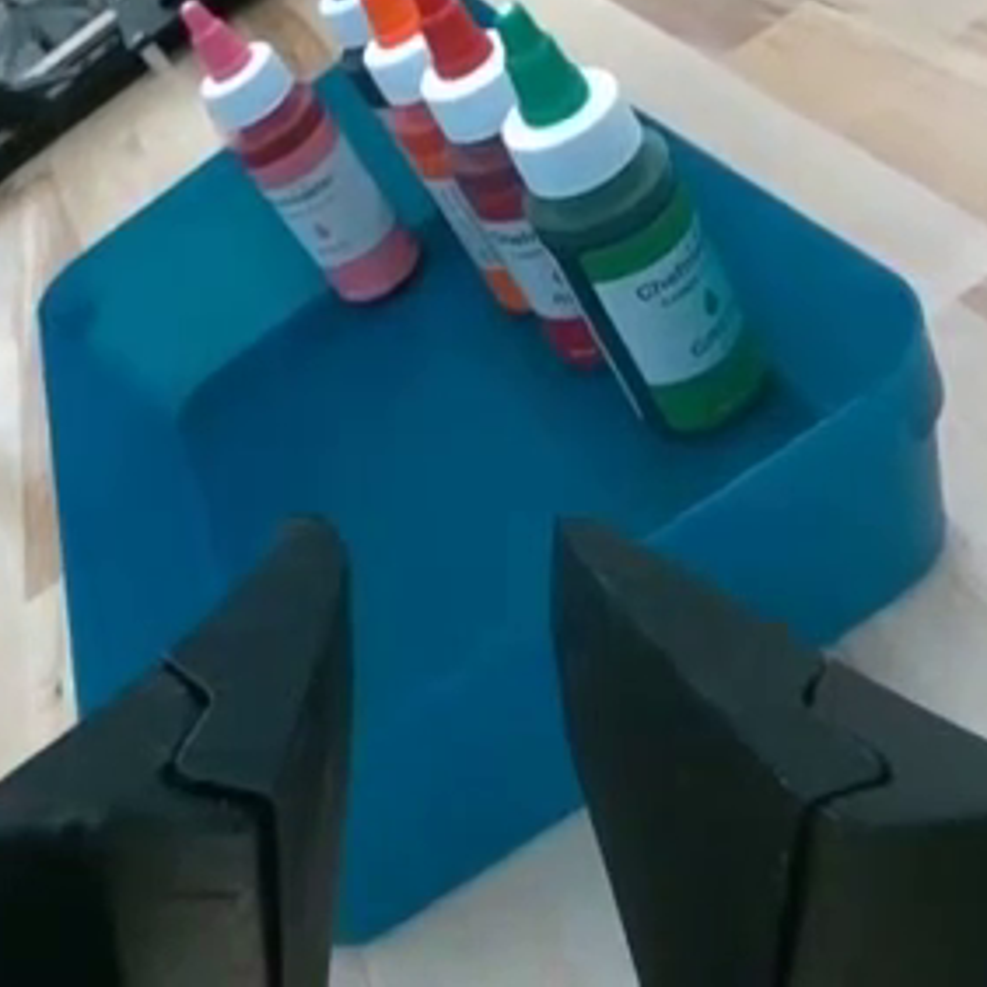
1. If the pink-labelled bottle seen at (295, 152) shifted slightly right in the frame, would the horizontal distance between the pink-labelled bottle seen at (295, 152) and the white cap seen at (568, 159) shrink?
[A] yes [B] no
[A]
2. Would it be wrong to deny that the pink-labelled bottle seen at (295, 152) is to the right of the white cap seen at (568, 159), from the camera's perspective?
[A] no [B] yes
[A]
